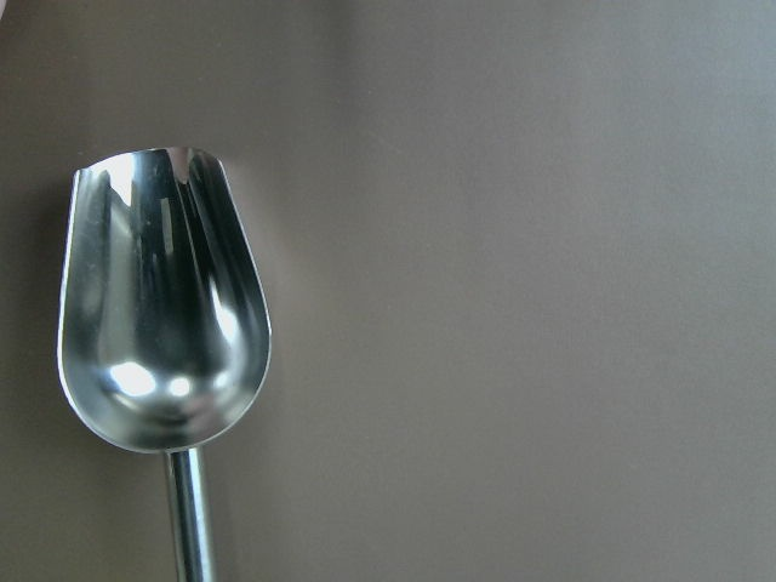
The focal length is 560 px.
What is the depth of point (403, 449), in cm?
31.2
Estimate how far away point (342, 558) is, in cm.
31.6
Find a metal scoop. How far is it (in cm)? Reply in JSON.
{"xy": [164, 315], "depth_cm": 27.1}
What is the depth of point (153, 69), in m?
0.281
